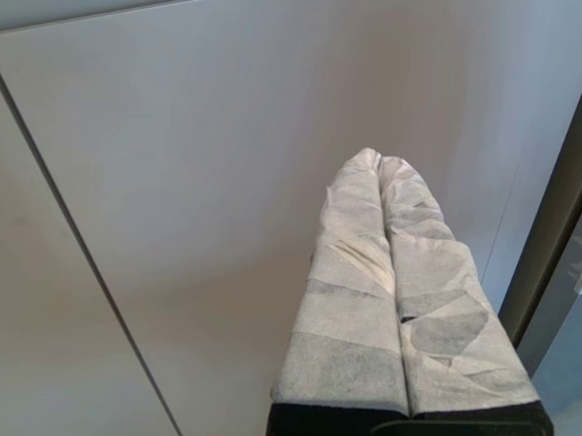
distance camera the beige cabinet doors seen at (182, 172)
15.7 inches.

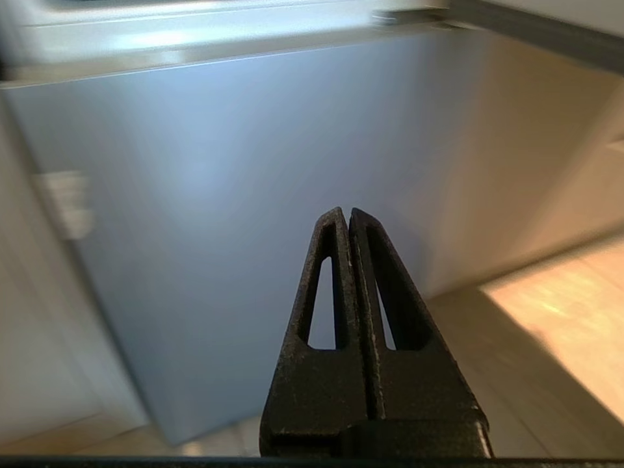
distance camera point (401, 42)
21.9 inches.

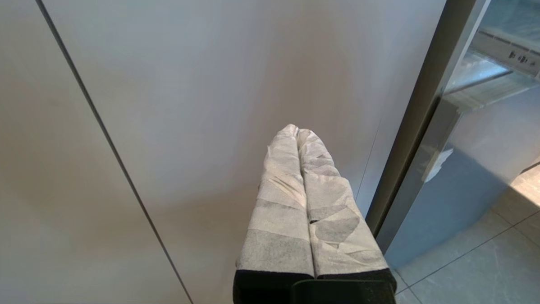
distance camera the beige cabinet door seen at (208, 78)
14.0 inches.

